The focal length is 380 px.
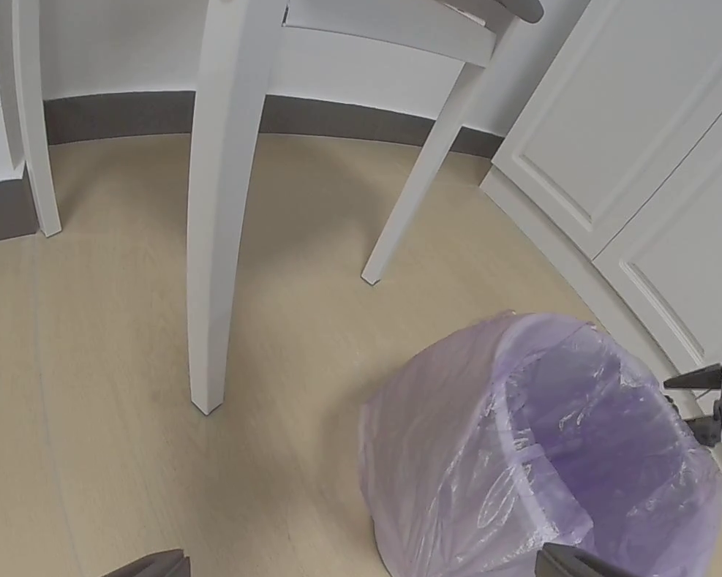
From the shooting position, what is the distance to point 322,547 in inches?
12.17

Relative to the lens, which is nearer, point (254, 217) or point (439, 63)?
point (254, 217)

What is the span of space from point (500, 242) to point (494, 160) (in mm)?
281

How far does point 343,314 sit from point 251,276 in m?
0.142

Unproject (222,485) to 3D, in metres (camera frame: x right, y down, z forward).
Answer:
(-0.136, 0.187, 0.320)

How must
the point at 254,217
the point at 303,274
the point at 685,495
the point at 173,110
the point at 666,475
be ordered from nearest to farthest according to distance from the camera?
the point at 685,495
the point at 666,475
the point at 303,274
the point at 254,217
the point at 173,110

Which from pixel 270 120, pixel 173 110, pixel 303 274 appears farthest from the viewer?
pixel 270 120

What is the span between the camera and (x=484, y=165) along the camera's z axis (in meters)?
1.291

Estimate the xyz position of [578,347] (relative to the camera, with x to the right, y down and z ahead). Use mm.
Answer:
(174, 41, 276)

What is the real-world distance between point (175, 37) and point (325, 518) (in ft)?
2.710

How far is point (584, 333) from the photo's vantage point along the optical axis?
0.279m

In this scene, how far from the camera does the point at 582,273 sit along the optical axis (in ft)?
2.869

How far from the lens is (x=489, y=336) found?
246mm

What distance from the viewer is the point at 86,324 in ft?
1.272

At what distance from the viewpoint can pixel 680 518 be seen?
0.690 ft

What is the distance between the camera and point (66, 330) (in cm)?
37.3

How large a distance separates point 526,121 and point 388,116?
1.188 ft

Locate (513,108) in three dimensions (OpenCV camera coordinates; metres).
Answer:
(0.510, -0.628, 1.222)

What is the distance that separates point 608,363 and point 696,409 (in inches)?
27.03

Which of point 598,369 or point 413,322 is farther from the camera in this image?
point 413,322

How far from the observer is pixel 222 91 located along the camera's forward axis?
0.544 ft

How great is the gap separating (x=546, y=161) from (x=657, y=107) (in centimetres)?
30.2

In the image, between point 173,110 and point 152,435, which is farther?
point 173,110
